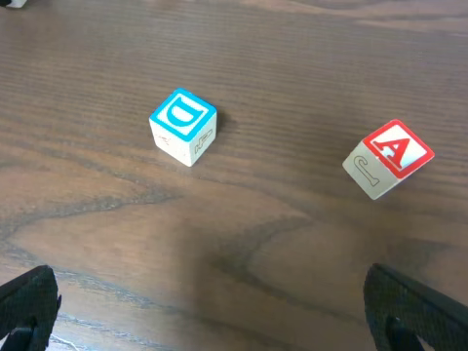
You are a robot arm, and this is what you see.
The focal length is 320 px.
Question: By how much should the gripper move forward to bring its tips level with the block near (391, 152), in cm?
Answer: Approximately 9 cm.

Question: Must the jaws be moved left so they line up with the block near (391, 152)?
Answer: No.

